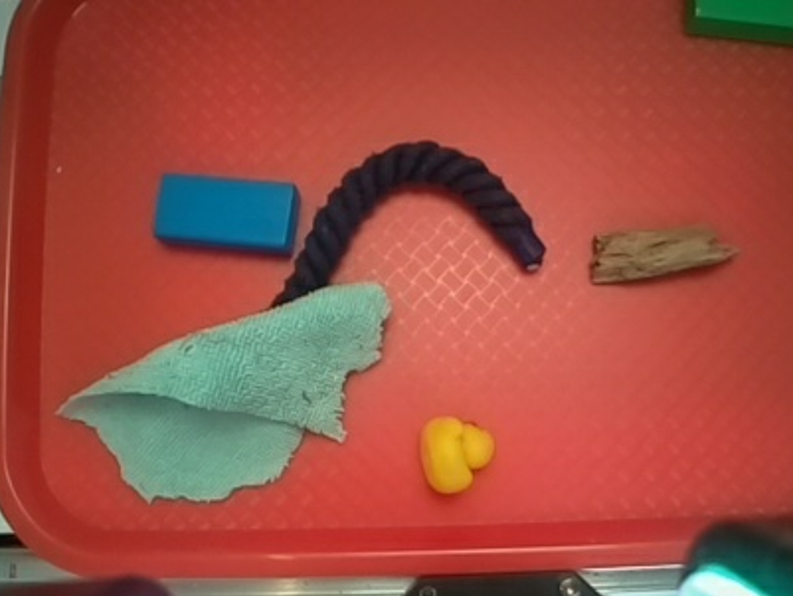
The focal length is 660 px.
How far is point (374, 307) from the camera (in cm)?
29.8
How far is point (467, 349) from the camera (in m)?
0.306
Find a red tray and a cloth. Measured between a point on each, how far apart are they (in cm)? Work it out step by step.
Red tray: pixel (441, 24), depth ≈ 31.9 cm
Cloth: pixel (244, 391), depth ≈ 29.2 cm
Gap across the image ≈ 20.3 cm
Depth gap = 31.9 − 29.2 = 2.7 cm
Total distance = √(gap across the image² + depth gap²) = √(20.3² + 2.7²) = 20.5 cm
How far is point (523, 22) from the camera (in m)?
0.320
